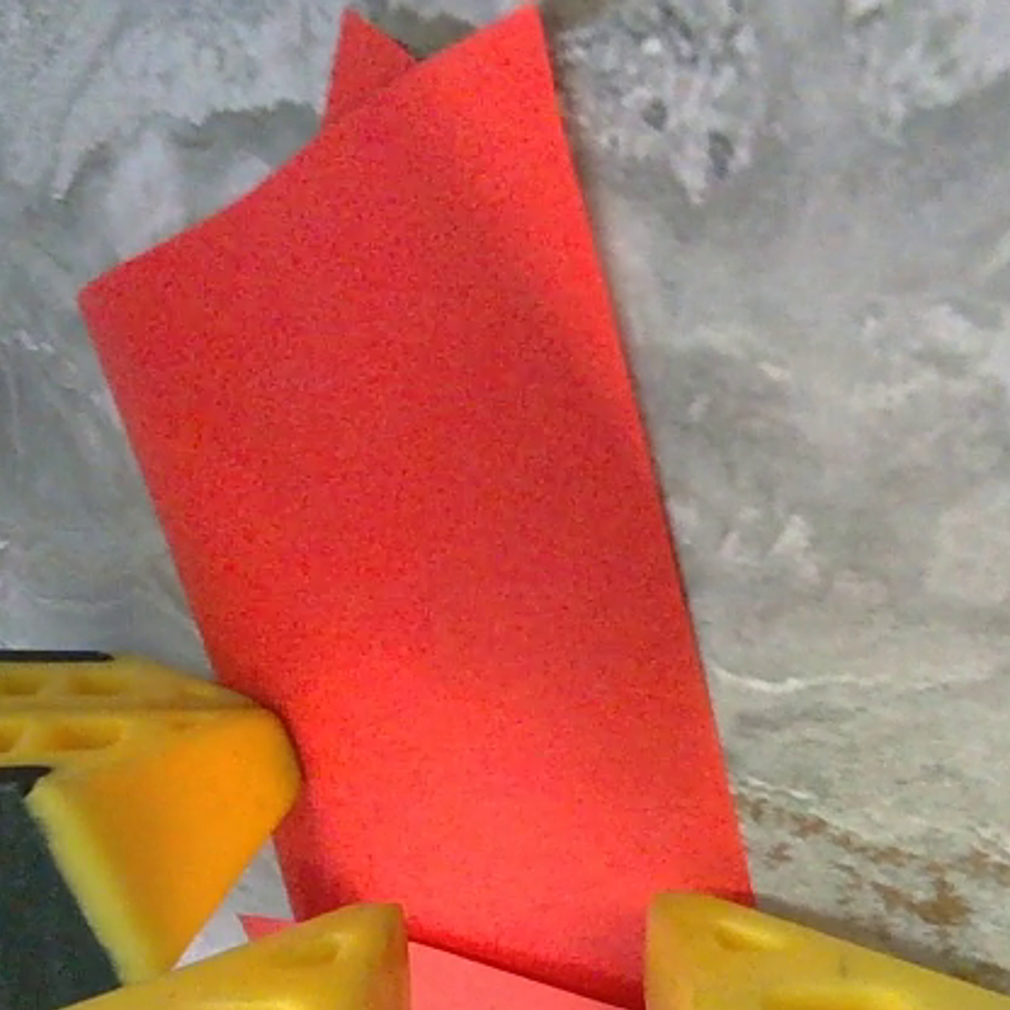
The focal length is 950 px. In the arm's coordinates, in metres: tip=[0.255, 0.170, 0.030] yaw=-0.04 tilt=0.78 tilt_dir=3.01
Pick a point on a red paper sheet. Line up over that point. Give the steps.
Red paper sheet: at (365, 370)
Spot straight below the gripper: (631, 865)
Gap right in the image: about -0.038 m
Gap up in the image: about 0.051 m
Image right, in the arm's axes = (cos(yaw), sin(yaw)) = (cos(-0.04), sin(-0.04)) = (0.999, -0.040)
Image up, in the arm's axes = (-sin(yaw), cos(yaw)) = (0.040, 0.999)
Move = gap right * image right + gap up * image up = -0.038 * (0.999, -0.040) + 0.051 * (0.040, 0.999) = (-0.036, 0.052) m
Target = tip + move = (0.255, 0.170) + (-0.036, 0.052) = (0.219, 0.222) m
Distance to move = sqrt((-0.036)^2 + 0.052^2) = 0.063 m
Lined up to begin with (within 0.02 m)? 0.063 >= 0.02, so no
